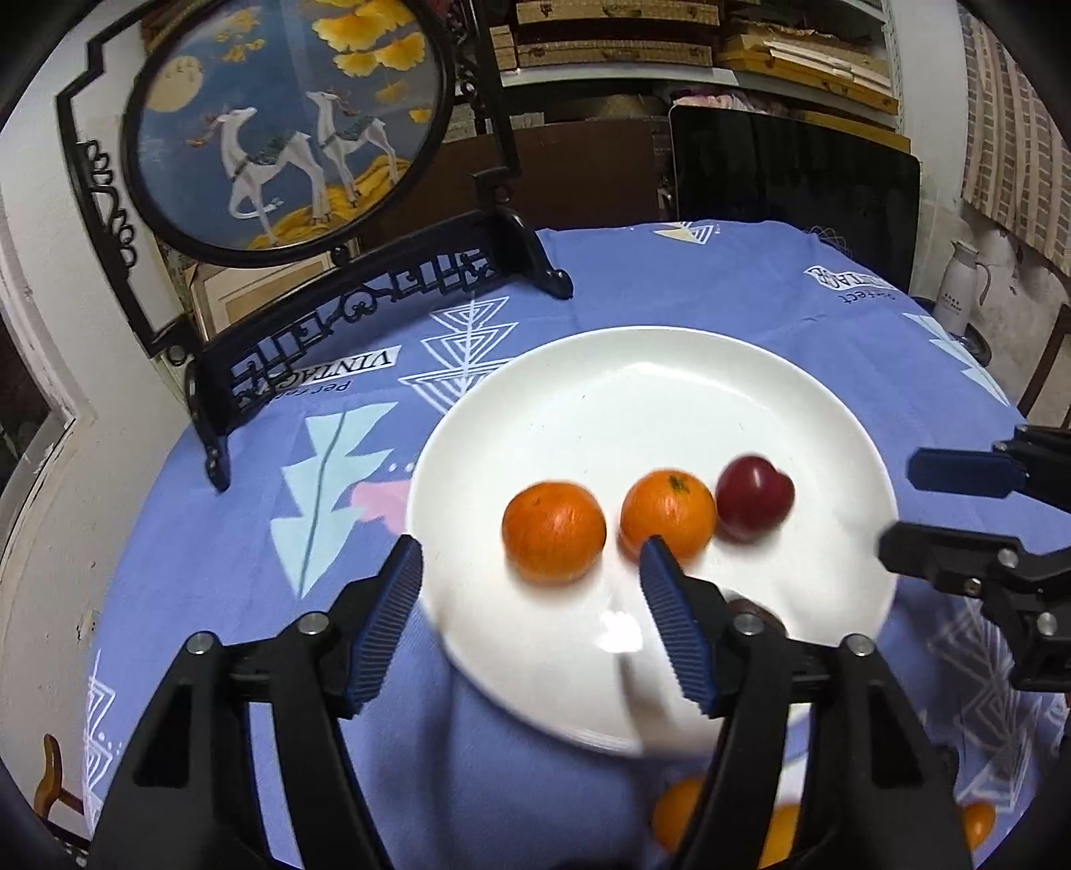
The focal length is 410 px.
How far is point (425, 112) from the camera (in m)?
0.276
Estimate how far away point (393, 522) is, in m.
0.231
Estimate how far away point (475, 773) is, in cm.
13.1
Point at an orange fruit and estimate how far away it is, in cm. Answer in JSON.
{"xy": [552, 524], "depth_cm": 16.4}
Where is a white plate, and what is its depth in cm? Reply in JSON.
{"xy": [600, 409], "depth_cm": 26.2}
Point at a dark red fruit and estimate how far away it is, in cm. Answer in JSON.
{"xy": [753, 496], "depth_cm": 16.3}
